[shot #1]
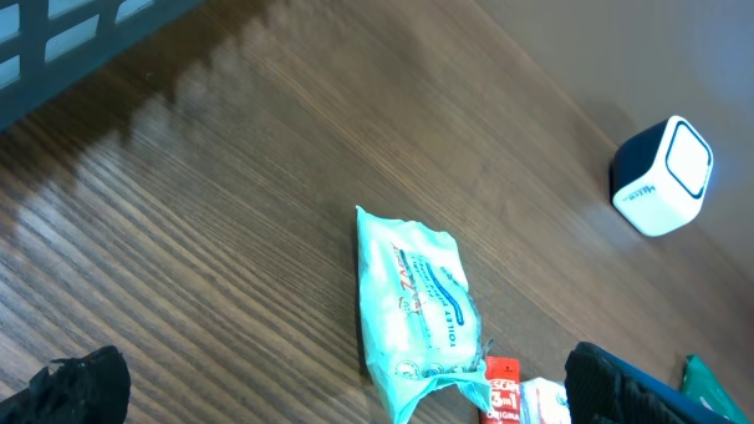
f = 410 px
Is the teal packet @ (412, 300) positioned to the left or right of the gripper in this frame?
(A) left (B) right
B
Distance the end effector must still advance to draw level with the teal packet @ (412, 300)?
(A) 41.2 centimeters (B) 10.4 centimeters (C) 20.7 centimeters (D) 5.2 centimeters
B
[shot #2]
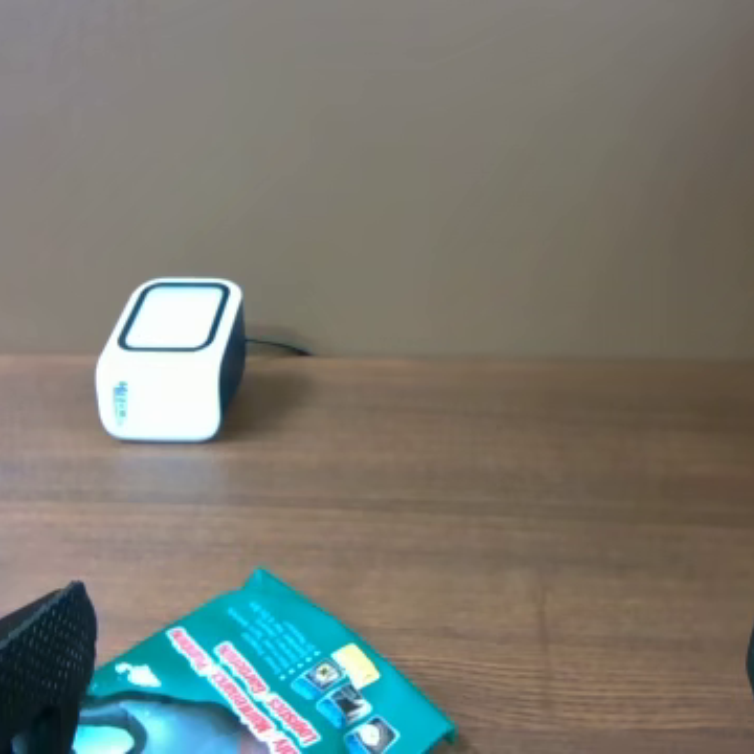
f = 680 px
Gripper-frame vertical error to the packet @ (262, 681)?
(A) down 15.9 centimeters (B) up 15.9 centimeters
A
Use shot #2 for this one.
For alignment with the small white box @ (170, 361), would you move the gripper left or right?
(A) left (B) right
A
